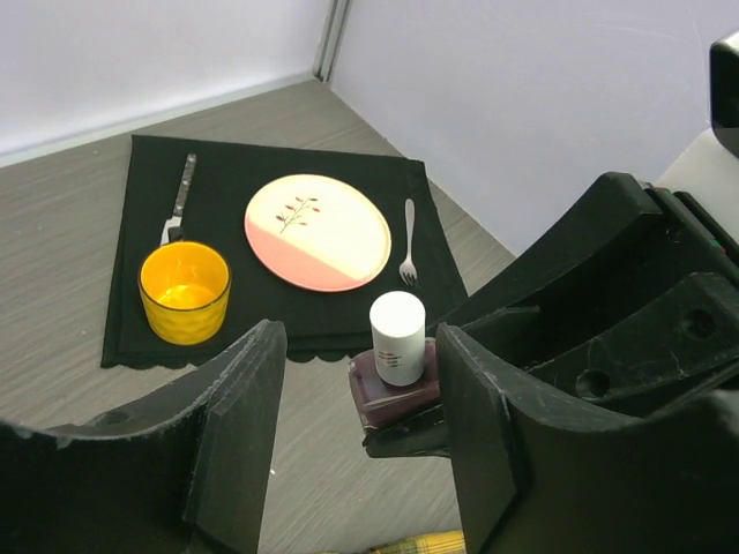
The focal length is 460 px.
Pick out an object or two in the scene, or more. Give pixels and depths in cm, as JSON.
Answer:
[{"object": "white cap", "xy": [400, 331], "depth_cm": 12.2}, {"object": "fork", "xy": [408, 240], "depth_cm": 69.5}, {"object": "knife", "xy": [181, 199], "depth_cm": 60.5}]

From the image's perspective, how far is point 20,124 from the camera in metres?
0.579

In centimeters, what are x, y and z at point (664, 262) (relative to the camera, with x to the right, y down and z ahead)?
(9.2, -0.5, 14.1)

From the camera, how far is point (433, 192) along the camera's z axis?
795 millimetres

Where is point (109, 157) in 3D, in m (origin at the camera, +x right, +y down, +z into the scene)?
(-0.362, -0.169, 0.621)

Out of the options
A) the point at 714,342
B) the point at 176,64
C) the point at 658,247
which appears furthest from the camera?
the point at 176,64

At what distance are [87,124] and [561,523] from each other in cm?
77.0

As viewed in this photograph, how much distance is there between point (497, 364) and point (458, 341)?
0.019 metres

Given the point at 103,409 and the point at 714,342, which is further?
the point at 103,409

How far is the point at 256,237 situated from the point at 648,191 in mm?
519

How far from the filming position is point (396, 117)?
853 mm

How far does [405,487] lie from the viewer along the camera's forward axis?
49.5 centimetres

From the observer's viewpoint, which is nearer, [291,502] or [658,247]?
[658,247]

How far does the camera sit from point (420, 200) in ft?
2.488

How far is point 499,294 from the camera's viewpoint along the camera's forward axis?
0.164 meters

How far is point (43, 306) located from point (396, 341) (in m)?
0.512

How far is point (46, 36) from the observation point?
0.532m

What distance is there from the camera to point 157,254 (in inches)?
18.26
